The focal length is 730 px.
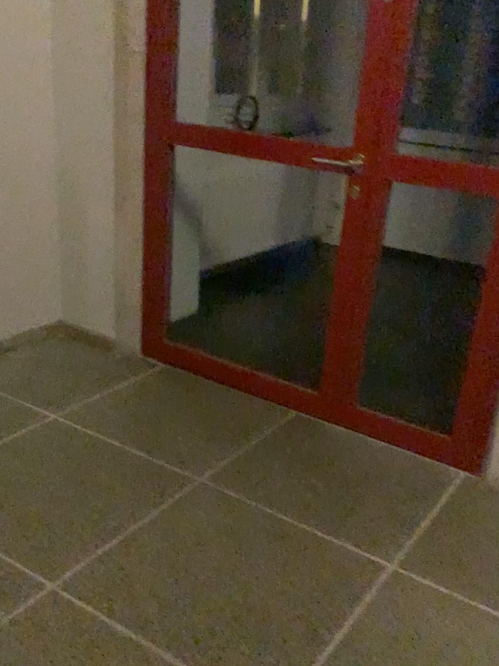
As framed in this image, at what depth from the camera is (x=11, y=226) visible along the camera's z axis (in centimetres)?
335

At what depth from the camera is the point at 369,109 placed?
8.33 feet

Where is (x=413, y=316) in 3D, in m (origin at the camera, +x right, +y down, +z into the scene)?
(0.97, -0.10, 4.32)

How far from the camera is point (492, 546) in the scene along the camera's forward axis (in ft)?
7.57

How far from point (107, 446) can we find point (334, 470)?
2.77 ft

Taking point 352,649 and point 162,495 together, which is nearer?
point 352,649

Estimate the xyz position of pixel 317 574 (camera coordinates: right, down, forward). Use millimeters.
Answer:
(198, 701, 2125)

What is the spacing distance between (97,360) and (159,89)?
125cm

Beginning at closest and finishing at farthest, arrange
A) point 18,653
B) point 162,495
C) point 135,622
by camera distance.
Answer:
point 18,653, point 135,622, point 162,495

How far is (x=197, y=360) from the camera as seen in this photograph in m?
3.34

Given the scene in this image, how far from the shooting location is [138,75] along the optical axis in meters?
2.98

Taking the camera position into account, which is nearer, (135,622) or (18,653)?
(18,653)

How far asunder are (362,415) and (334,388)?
158 millimetres

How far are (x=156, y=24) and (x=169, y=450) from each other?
1660 mm

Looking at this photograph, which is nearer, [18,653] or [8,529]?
[18,653]

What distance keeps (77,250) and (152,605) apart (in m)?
2.01

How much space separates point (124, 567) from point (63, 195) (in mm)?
1984

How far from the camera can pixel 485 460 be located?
2.65m

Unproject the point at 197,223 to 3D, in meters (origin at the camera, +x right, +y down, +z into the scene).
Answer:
(-0.30, -0.63, 4.23)

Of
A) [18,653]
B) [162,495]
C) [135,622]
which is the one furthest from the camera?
[162,495]

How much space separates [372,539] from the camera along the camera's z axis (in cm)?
230

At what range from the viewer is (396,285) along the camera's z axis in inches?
190

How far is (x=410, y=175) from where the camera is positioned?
2.52 m
